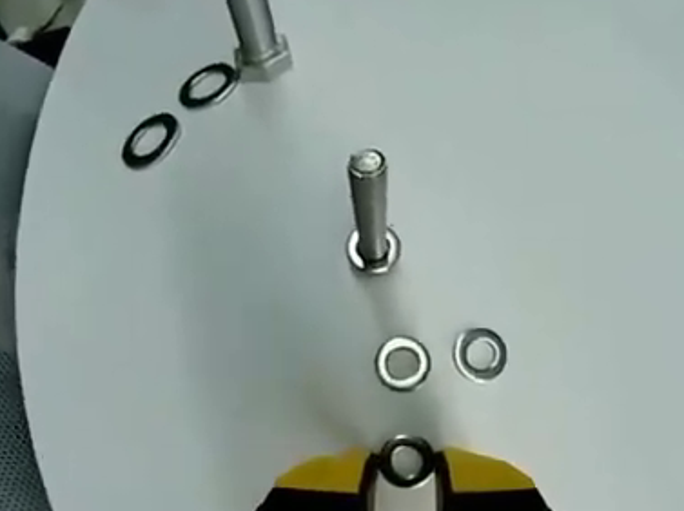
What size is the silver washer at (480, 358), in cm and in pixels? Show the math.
True size ≈ 1.9 cm
Edges: (480, 328), (480, 381)
Apparent size = 381 − 328 = 53 px
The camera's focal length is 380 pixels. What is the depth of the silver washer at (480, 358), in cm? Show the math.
Distance from the camera = focal length × true size ÷ apparent size = 380 × 1.9 ÷ 53 = 13.6 cm
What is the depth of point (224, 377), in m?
0.130
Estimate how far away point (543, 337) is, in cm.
13.6
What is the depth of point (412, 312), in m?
0.139
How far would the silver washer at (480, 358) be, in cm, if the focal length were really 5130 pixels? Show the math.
Distance from the camera = focal length × true size ÷ apparent size = 5130 × 1.9 ÷ 53 = 183.9 cm
